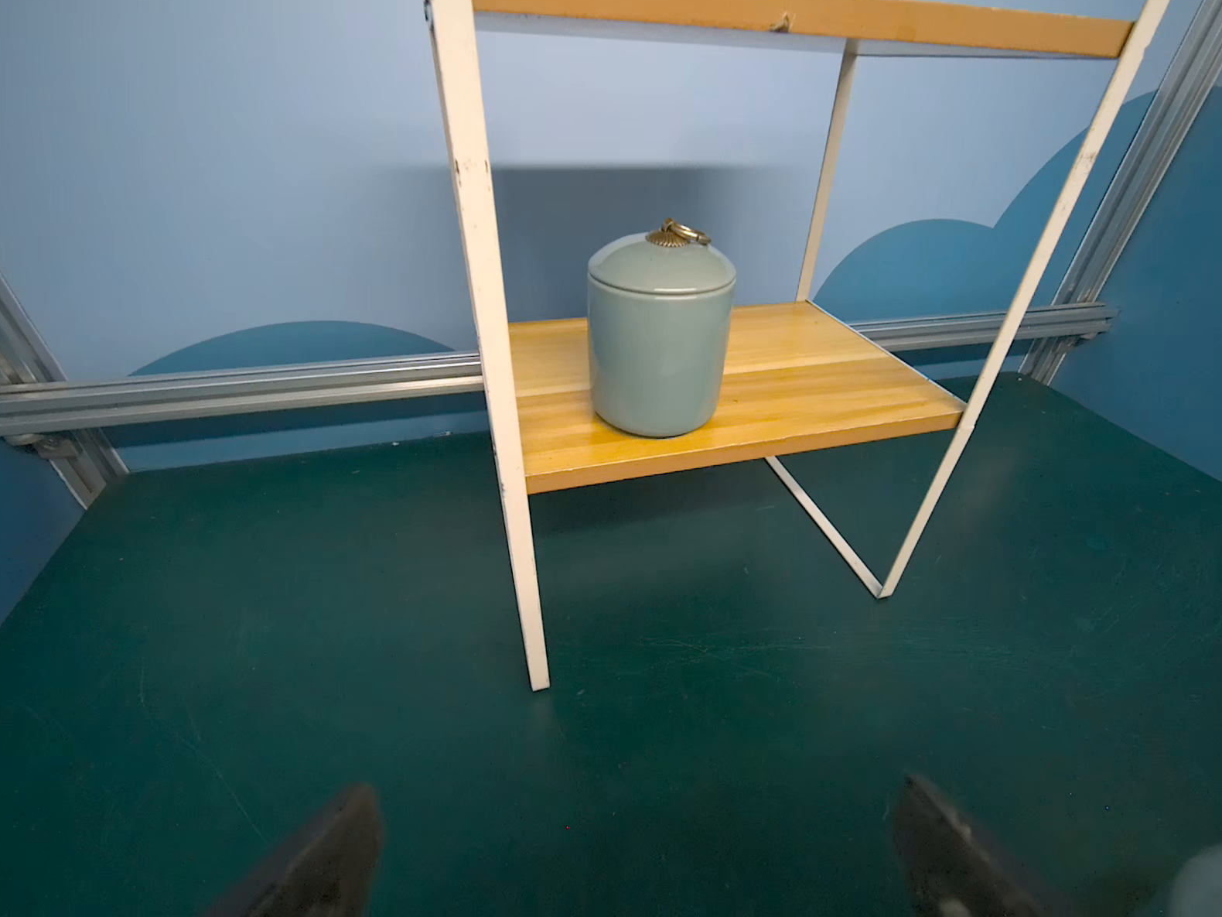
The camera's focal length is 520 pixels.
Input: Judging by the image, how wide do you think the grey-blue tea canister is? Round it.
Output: ~0.07 meters
